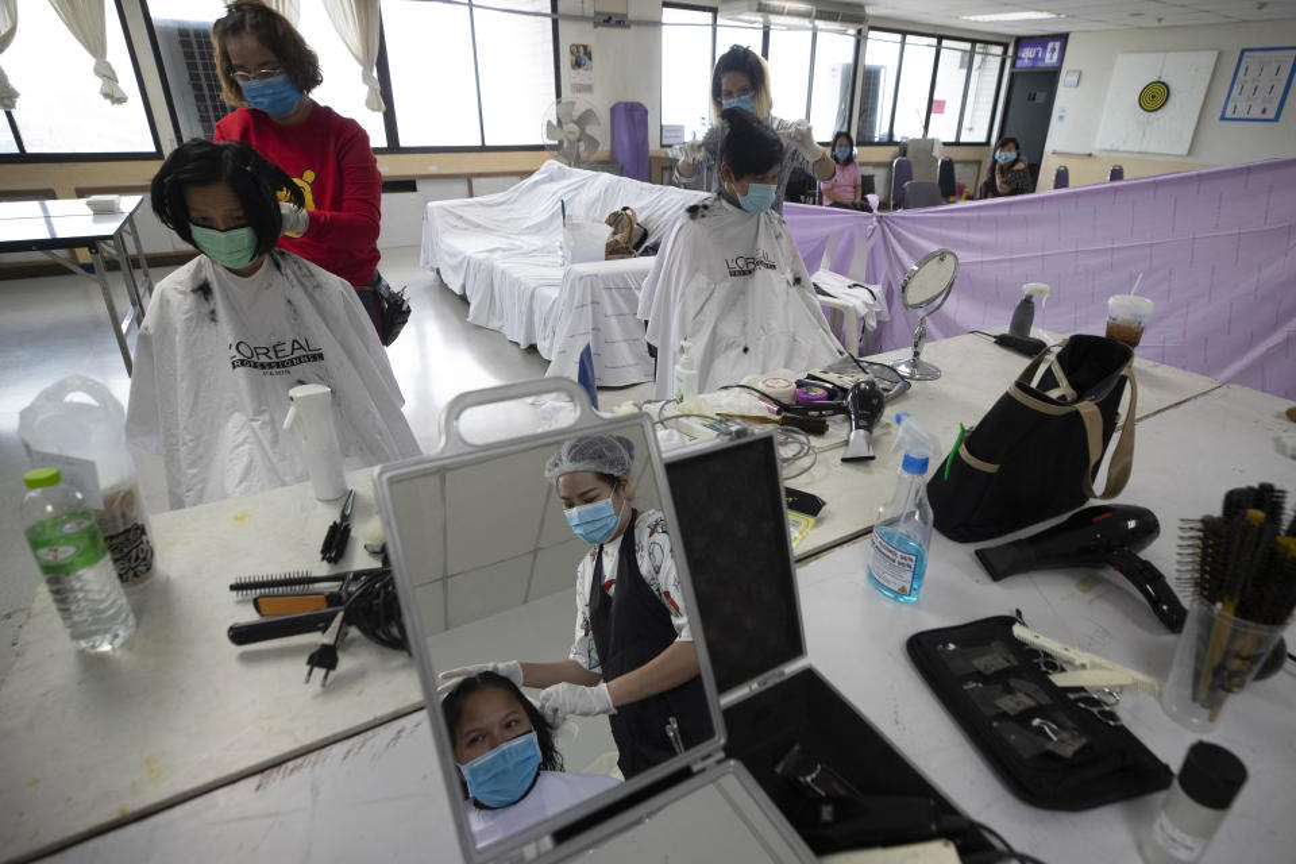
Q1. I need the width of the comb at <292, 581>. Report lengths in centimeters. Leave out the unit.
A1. 2.8

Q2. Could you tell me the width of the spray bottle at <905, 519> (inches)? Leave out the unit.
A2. 2.5

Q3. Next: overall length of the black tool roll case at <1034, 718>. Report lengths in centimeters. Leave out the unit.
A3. 26.9

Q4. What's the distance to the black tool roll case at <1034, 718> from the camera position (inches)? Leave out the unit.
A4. 28.6

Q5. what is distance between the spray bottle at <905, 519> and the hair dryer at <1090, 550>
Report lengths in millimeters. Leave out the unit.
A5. 244

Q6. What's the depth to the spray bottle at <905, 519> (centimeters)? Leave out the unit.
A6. 92.6

